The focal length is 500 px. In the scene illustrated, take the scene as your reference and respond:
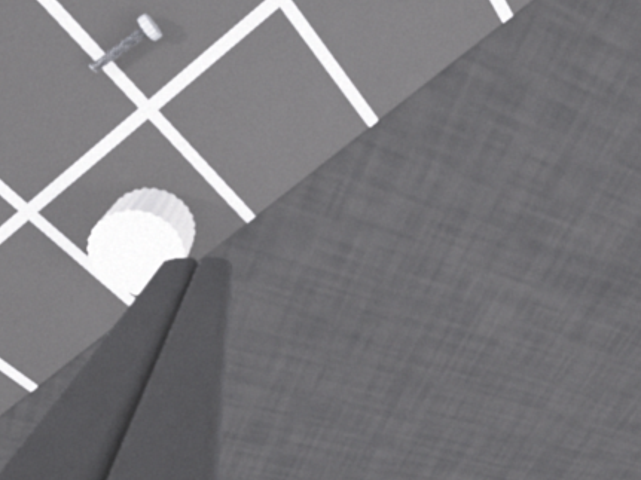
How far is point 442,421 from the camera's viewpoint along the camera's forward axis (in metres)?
0.23

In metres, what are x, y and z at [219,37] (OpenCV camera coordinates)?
(-0.031, -0.062, 0.154)

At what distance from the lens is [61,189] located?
0.17m

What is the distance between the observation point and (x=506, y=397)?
22.4 centimetres

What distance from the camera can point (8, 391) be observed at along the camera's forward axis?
198mm

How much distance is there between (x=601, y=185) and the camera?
186mm

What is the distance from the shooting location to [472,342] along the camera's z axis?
8.29 inches

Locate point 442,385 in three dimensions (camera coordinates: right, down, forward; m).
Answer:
(0.053, 0.063, 0.218)

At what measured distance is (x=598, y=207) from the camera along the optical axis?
0.19 meters

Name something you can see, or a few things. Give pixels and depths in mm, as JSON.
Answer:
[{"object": "bolt", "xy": [128, 42], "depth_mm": 149}, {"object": "cap", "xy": [140, 238], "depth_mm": 155}]

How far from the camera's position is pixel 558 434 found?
0.24 m
